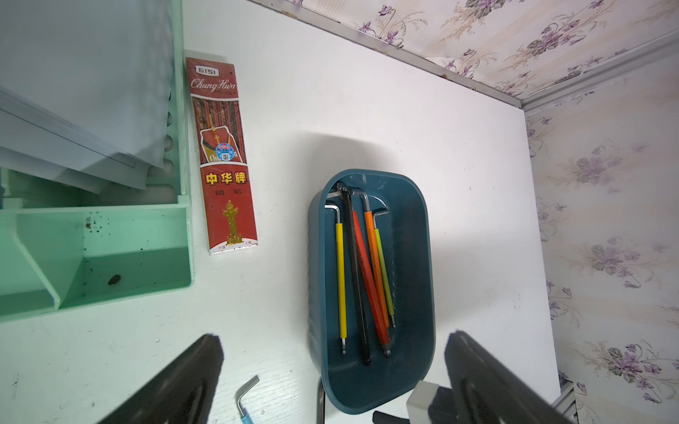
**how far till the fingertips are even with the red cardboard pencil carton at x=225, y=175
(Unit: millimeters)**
178 mm.

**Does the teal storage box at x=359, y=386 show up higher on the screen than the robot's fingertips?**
No.

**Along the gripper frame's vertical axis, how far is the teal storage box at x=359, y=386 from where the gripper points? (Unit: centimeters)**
Down: 21.4 cm.

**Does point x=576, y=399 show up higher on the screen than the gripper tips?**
No.

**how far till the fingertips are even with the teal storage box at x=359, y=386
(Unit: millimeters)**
100 mm.

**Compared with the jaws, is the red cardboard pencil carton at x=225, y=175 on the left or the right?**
Left.

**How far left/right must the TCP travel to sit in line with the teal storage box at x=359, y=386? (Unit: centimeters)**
Right: 2.9 cm.

